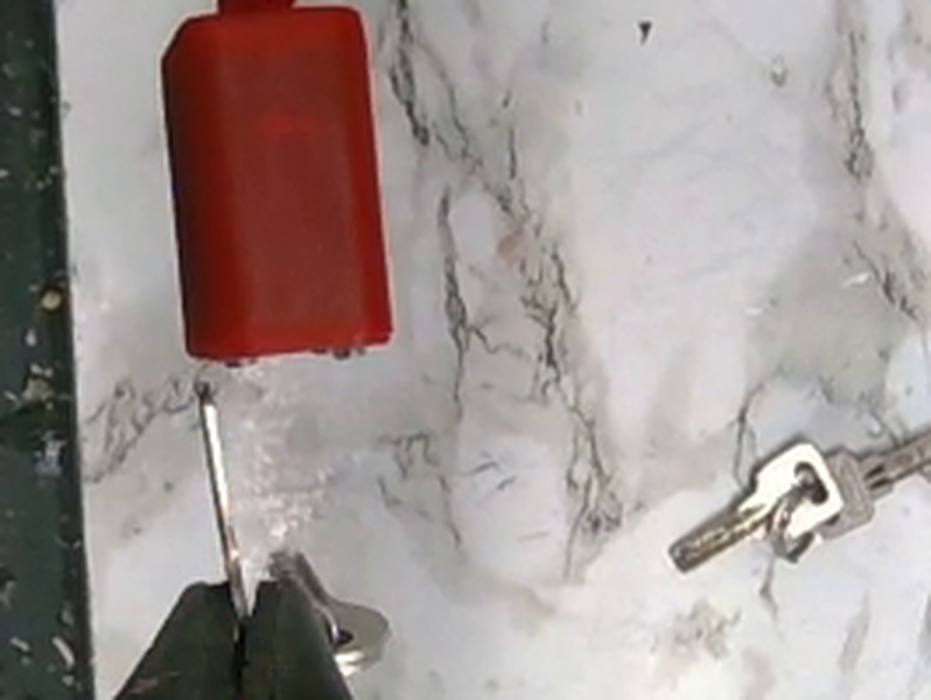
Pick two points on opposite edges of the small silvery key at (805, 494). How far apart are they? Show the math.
Real size ≈ 6.7 cm
Edges: (678, 566), (922, 430)
Size in pixels = √((922 - 678)² + (566 - 430)²) = 279 px
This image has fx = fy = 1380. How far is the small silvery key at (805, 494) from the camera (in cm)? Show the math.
Depth = focal length × real size / size in pixels = 1380 × 6.7 / 279 = 33.1 cm
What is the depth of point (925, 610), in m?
0.34
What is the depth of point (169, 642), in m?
0.12
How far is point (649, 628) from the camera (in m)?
0.32
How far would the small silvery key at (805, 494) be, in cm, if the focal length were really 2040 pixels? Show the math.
Depth = focal length × real size / size in pixels = 2040 × 6.7 / 279 = 49.0 cm
